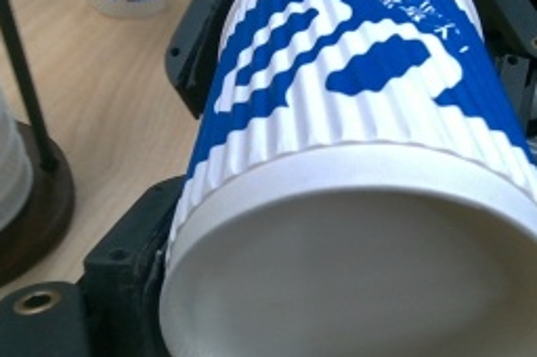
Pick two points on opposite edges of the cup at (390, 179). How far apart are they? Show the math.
Actual span ≈ 5.5 cm
Endpoints: (166, 269), (519, 128)
Span in the image = √((519 − 166)² + (269 − 128)²) = 380 px
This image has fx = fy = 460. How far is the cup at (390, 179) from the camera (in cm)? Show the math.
Distance = focal length × actual span ÷ span in the image = 460 × 5.5 ÷ 380 = 6.7 cm
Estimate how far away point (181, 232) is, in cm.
6.3
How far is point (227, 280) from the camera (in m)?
0.066
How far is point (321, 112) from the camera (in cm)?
6.1
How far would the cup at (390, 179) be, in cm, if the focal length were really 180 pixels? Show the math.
Distance = focal length × actual span ÷ span in the image = 180 × 5.5 ÷ 380 = 2.6 cm
